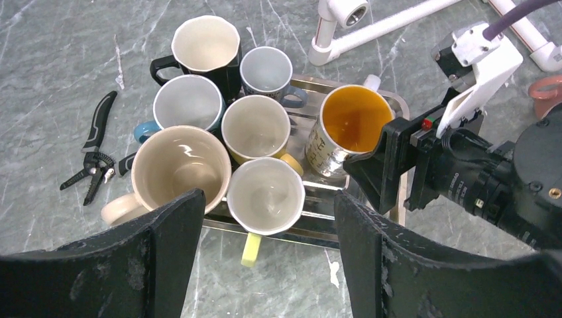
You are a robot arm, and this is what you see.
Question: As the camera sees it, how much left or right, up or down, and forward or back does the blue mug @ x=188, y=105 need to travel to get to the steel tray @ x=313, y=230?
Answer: Right by 16.5 centimeters; down by 17.0 centimeters; forward by 3.8 centimeters

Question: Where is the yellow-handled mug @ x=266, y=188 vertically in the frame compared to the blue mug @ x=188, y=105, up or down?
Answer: Down

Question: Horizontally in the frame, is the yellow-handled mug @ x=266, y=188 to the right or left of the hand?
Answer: Left

